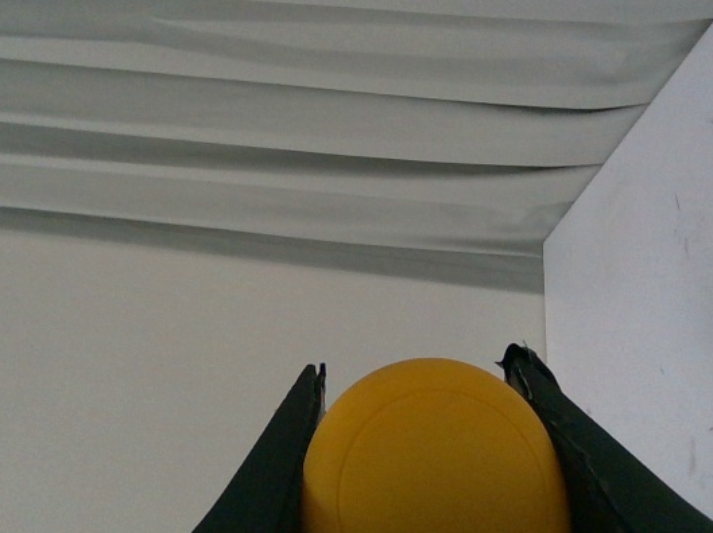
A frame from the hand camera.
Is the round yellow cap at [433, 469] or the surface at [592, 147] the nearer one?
the round yellow cap at [433, 469]
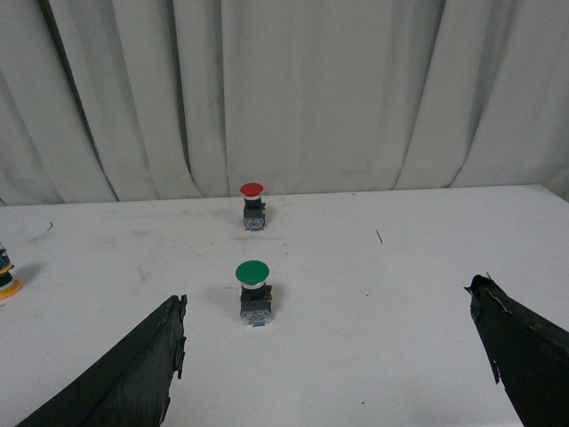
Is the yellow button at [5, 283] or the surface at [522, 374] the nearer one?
the surface at [522, 374]
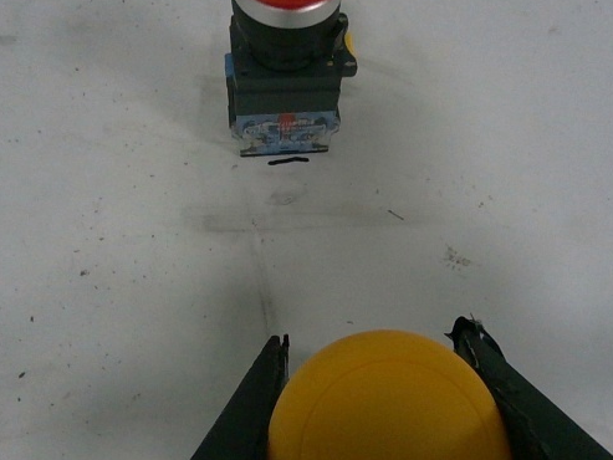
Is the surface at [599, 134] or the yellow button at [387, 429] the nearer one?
the yellow button at [387, 429]
